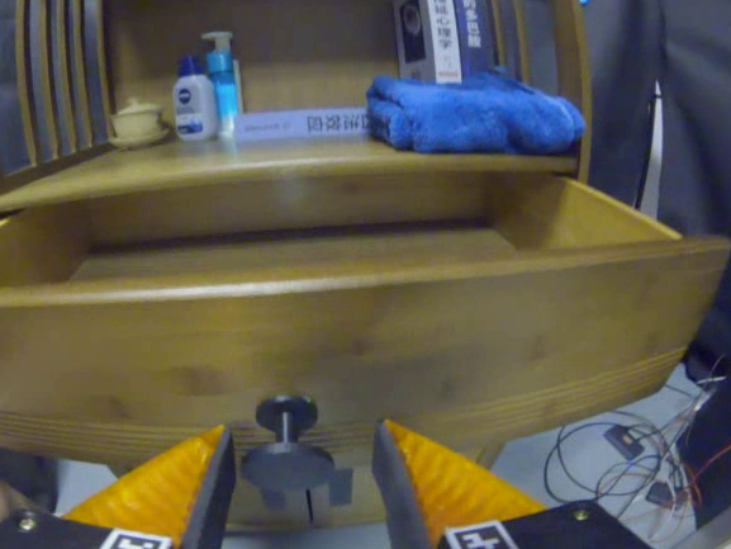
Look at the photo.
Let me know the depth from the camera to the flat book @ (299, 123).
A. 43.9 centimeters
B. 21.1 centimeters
A
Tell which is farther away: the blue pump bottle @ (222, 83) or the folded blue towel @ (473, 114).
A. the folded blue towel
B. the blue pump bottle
B
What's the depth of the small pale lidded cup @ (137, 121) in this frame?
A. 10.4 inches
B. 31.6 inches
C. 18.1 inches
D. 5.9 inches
C
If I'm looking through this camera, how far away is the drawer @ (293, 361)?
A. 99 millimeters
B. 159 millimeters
B
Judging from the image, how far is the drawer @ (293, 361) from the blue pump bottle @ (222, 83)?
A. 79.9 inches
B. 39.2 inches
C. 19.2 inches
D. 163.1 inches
C
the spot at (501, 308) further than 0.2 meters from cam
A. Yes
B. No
B
